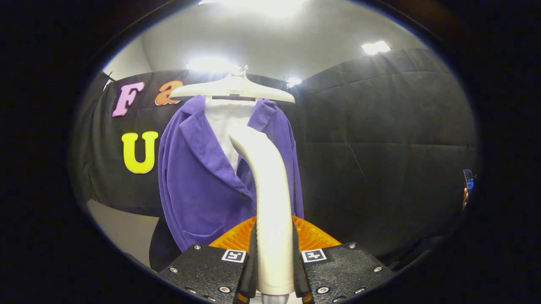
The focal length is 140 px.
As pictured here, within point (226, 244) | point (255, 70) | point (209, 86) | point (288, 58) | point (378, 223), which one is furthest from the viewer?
point (255, 70)

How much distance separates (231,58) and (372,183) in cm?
277.0

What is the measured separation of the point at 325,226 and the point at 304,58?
2718mm

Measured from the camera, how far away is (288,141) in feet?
1.23

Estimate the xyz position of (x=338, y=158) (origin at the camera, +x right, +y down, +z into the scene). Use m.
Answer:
(0.344, 0.007, 0.681)

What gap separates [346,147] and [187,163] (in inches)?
26.77

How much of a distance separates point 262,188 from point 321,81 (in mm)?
970

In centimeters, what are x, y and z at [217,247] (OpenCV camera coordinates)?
(-3.7, 6.8, 6.6)

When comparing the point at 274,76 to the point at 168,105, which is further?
the point at 274,76

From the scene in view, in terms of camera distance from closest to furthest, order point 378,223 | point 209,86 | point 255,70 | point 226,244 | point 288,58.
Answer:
1. point 226,244
2. point 209,86
3. point 378,223
4. point 288,58
5. point 255,70

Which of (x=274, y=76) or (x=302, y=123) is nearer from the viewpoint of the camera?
(x=302, y=123)

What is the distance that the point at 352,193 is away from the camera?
1.932ft

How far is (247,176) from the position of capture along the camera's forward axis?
313 millimetres

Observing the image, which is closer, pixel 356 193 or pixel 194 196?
pixel 194 196

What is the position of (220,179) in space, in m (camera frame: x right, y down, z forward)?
(-0.116, 0.056, 0.284)

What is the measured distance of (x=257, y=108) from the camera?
0.32 m

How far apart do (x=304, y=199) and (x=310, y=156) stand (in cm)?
34.3

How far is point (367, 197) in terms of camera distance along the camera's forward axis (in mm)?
509

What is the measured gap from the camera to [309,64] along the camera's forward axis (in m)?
1.92

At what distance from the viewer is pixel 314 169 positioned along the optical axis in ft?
2.74

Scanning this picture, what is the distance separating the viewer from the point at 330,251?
0.06m

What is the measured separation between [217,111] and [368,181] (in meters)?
0.66

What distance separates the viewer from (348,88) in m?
0.60
